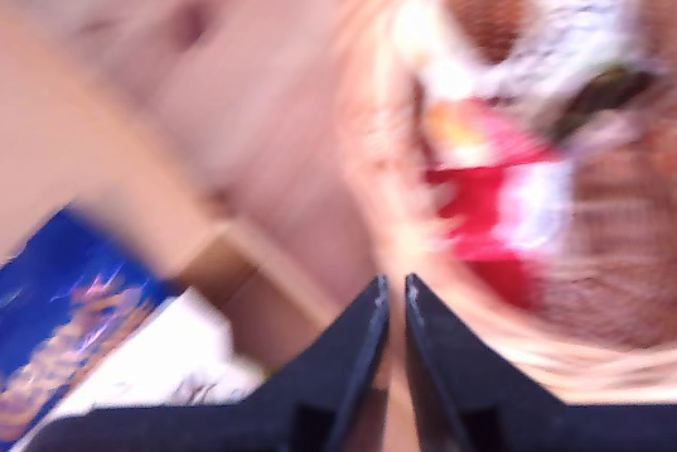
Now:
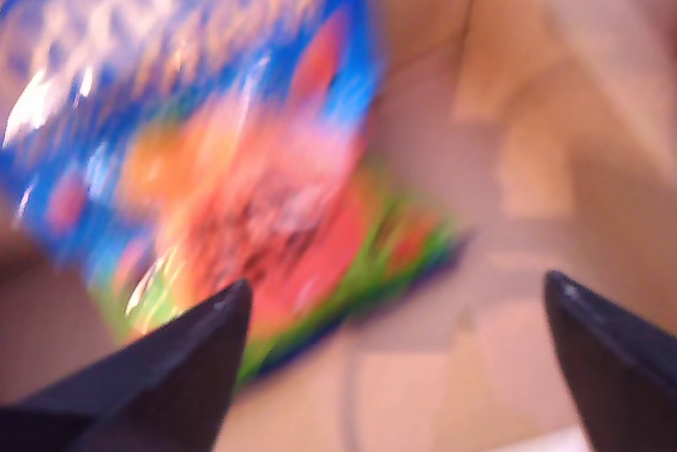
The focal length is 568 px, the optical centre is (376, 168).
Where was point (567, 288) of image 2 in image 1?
on the gripper
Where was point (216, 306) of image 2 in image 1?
on the gripper
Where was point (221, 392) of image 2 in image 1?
on the gripper
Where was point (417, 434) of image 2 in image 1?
out of view
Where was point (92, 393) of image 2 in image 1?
on the gripper
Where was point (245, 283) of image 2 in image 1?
on the gripper
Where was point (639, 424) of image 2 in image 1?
on the gripper
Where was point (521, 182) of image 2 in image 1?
hidden
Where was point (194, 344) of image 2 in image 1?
on the gripper
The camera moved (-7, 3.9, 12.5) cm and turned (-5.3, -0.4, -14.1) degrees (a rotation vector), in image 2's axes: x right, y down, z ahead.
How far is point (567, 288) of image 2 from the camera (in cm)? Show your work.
Match in image 1: it moves with the camera, so can't triangulate
Estimated depth ≈ 12.2 cm
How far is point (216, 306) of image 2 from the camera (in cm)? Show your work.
Match in image 1: it moves with the camera, so can't triangulate
Estimated depth ≈ 11.6 cm
